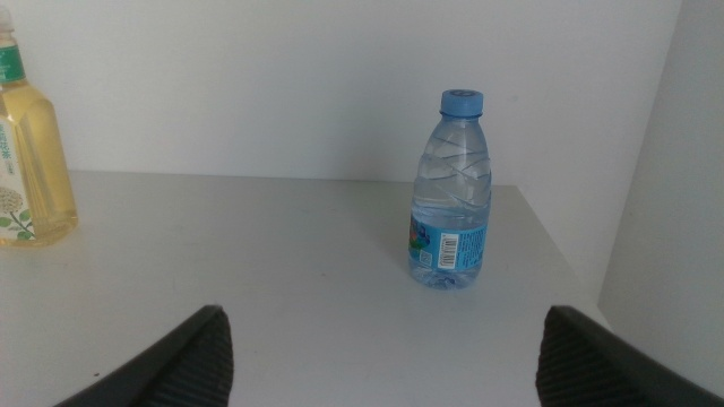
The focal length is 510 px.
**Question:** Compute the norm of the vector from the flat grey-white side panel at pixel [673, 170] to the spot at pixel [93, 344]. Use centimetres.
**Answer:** Approximately 59.5 centimetres.

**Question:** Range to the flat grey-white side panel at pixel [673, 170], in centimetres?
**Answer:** 57.5 centimetres, roughly.

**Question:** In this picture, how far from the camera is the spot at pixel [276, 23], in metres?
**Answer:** 0.571 metres.

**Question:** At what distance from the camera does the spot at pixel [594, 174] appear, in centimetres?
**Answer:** 66.1 centimetres or so.

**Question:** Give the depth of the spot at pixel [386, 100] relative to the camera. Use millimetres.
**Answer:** Depth: 614 millimetres.

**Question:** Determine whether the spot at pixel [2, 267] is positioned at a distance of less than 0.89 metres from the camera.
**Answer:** Yes.

